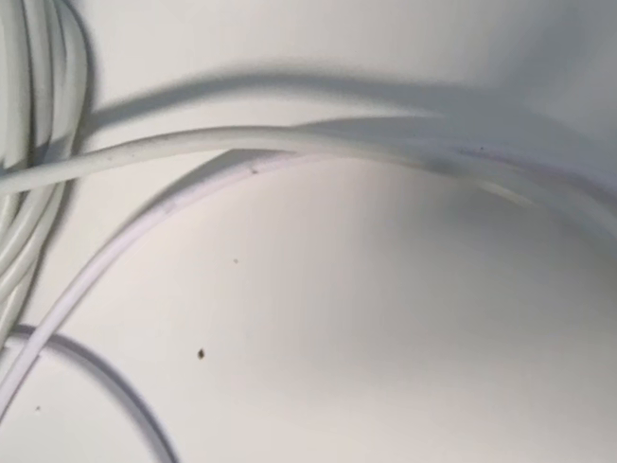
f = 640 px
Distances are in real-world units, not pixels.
Operator: Give an estimate of the distance between the point at column 229, row 295 and the point at column 87, row 266. No need to be exact.
Robot: 5 cm
Operator: How much distance separates the camera from the point at column 8, row 124? No need to be exact.
Robot: 20 cm
Operator: Say how far the point at column 431, row 227 is from the point at column 8, row 124. No need to be exact.
Robot: 13 cm
Operator: How far into the scene is the point at column 87, row 266, counting from the camera? No need to be exact.
Robot: 20 cm
Operator: What's the straight distance from the point at column 398, row 329 over to the point at column 316, row 282? No need to be exact.
Robot: 2 cm
